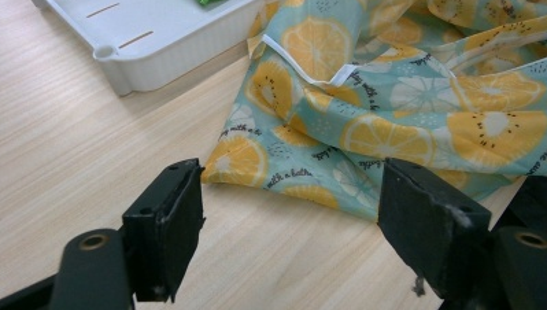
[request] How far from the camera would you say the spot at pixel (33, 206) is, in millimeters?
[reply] 181
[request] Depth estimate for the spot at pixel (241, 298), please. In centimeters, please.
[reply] 16.0
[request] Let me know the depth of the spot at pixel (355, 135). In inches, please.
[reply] 6.9
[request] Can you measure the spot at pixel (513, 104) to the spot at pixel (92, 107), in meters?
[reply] 0.282
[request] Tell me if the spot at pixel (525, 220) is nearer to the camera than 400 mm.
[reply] Yep
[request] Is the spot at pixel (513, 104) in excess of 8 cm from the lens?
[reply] Yep
